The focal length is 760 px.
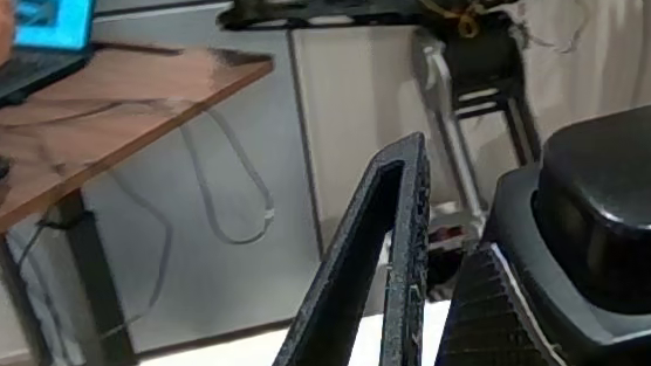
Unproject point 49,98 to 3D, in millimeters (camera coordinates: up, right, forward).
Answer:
(111, -358, 1098)

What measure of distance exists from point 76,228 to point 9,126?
299mm

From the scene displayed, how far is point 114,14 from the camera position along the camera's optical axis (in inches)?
60.28

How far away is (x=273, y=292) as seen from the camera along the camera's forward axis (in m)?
1.93

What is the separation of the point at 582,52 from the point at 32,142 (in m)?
1.17

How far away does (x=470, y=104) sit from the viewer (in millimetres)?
1349

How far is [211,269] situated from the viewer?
1.85m

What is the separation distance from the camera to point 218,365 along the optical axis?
0.48 m

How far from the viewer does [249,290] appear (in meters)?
1.91

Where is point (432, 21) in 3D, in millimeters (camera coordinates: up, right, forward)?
(278, 188, 1312)

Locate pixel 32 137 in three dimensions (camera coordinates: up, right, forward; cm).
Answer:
(5.3, -34.1, 98.3)

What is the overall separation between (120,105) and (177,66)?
16.1cm

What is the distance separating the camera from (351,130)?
71.37 inches

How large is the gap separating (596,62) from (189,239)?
101.4 cm

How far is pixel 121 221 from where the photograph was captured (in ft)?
5.67

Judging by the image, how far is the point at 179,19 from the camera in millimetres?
1554

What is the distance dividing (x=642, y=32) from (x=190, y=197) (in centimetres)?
103.3
